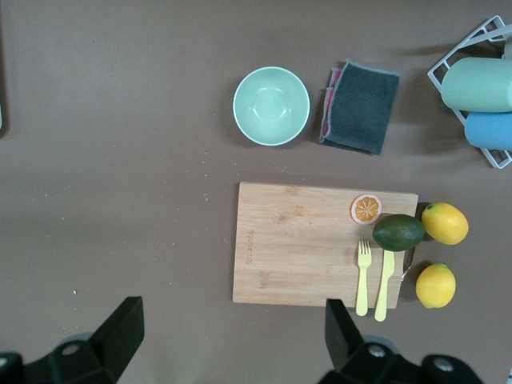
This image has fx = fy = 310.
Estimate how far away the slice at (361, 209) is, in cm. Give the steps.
Real span: about 5.8 cm
Endpoints: (350, 209), (382, 209)
Apparent span = 382 - 350 = 32 px
Distance = focal length * real span / apparent span = 310 * 5.8 / 32 = 56.2 cm
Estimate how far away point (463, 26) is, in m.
0.515
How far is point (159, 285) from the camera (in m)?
0.603
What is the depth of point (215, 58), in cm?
51.4
